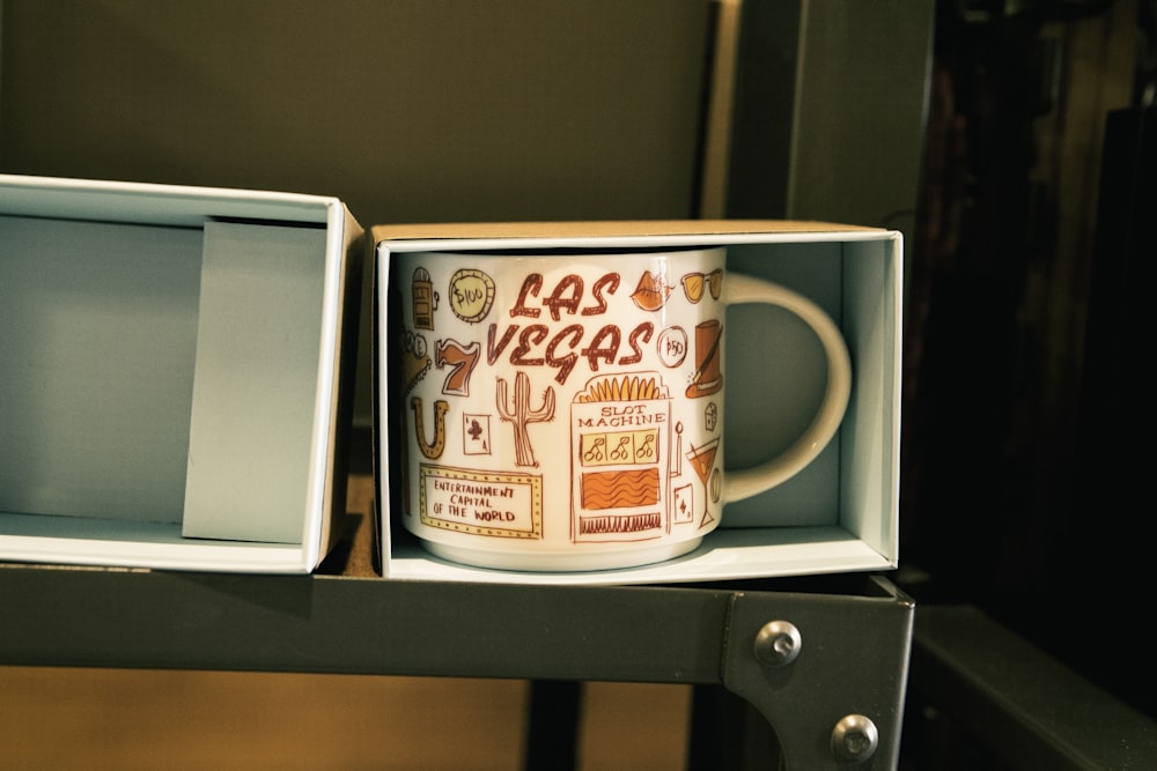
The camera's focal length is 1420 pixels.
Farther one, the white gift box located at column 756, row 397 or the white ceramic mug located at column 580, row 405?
In terms of distance to the camera, between the white gift box located at column 756, row 397 and the white ceramic mug located at column 580, row 405 the larger belongs to the white gift box.
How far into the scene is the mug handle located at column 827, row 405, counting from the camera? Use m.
Relative to the camera, the mug handle located at column 827, row 405 sits at a depth of 0.393 m.
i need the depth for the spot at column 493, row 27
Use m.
The distance between the lens and the spot at column 493, row 27 is 0.491 m.
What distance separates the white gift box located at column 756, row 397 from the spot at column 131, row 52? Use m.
Straight-line distance, the white gift box located at column 756, row 397 to the spot at column 131, row 52: 0.241 m.
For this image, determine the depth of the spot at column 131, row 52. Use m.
The spot at column 131, row 52 sits 0.476 m from the camera.
